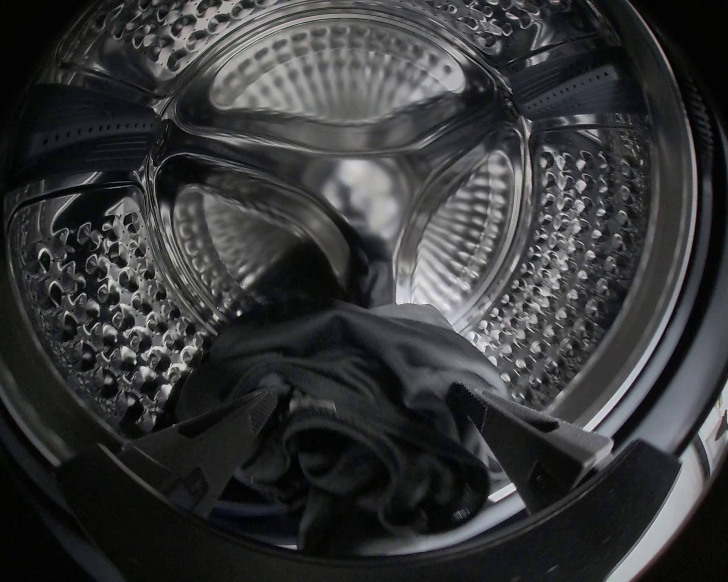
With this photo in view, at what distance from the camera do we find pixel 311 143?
0.150 meters

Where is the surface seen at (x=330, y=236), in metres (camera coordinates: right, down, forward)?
(-0.031, -0.054, 0.191)

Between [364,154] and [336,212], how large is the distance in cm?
6.0

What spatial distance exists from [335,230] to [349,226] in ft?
0.049

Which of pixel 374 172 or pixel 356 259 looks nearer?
pixel 374 172

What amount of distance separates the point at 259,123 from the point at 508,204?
31.3 cm

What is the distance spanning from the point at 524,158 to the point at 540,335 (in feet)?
0.731

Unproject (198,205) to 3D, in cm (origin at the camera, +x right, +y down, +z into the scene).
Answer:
(-17.3, -9.1, 16.1)

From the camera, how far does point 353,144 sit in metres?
0.153

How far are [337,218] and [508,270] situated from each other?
241 mm

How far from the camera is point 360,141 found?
0.501 ft

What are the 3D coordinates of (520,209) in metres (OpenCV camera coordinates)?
(0.220, -0.114, 0.216)

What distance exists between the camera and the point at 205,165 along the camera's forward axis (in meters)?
0.145

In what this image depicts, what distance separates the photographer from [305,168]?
0.160 metres

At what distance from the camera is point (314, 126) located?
0.145 metres

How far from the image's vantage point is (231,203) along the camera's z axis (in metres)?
0.171

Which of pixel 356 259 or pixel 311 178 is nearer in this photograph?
pixel 311 178

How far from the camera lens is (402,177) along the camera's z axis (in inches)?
6.65

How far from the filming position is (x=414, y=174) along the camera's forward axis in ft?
0.556
